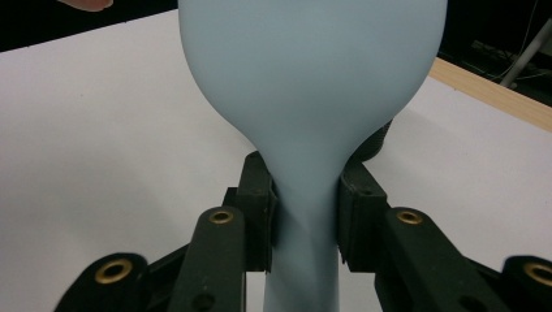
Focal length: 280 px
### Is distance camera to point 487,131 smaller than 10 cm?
nope

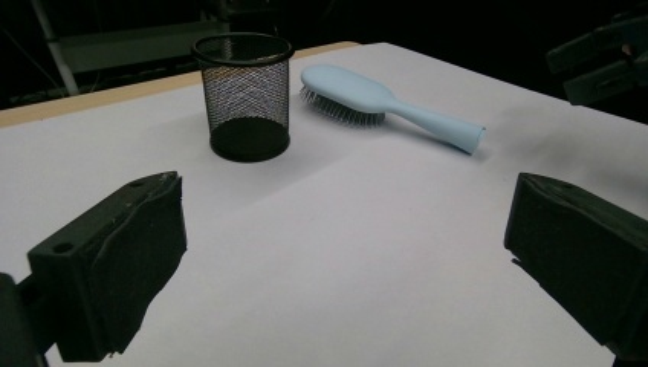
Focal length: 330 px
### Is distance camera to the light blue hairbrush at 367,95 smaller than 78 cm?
yep

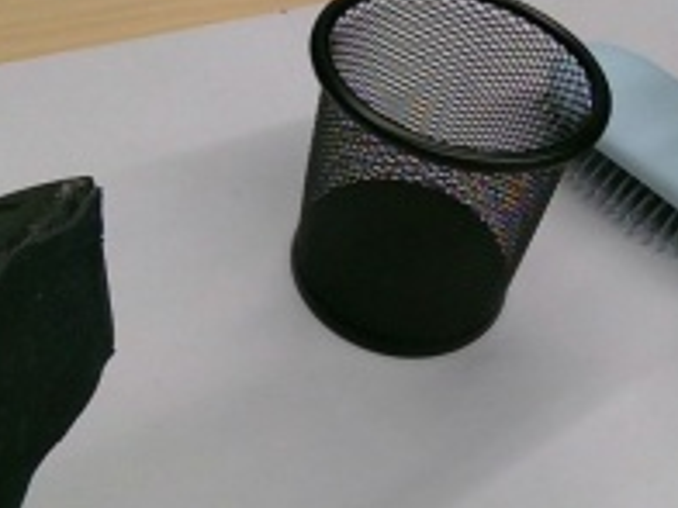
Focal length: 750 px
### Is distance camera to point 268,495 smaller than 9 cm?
nope

